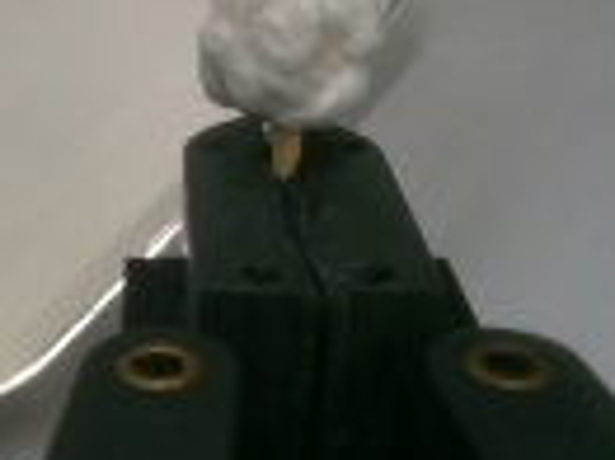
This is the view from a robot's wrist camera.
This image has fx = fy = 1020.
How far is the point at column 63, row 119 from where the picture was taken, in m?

About 0.188 meters

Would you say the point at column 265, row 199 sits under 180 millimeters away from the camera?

Yep

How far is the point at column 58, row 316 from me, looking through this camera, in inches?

About 6.6 inches

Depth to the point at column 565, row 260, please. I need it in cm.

About 19.4 centimeters

